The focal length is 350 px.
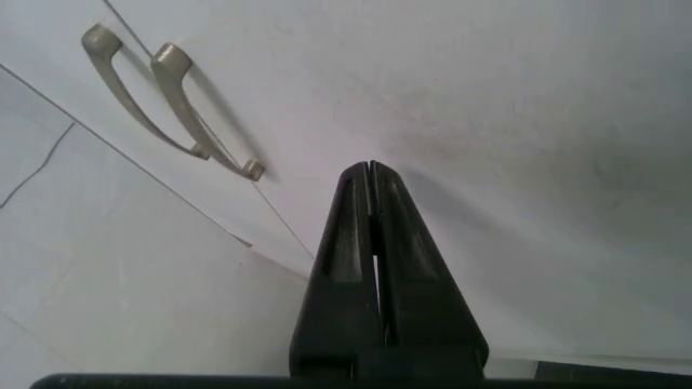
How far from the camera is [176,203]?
921 mm

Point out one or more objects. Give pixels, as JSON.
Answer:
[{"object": "handles", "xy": [177, 93]}]
